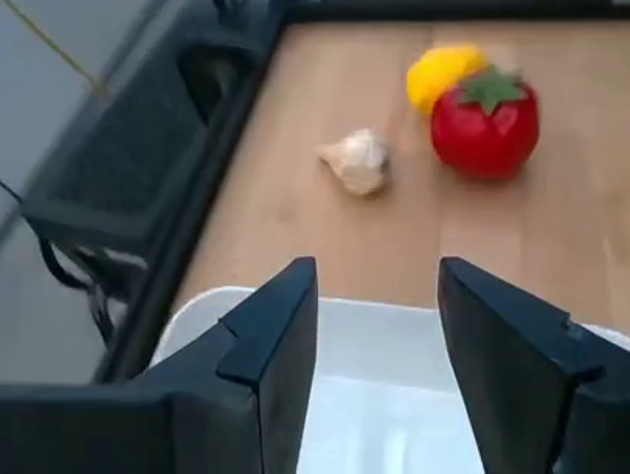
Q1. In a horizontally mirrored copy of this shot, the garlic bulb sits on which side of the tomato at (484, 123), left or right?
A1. Right

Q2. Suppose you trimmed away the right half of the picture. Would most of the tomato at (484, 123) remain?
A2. No

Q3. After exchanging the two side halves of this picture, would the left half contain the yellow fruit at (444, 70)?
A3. Yes

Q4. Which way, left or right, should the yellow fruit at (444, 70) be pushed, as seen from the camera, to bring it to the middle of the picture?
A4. Left

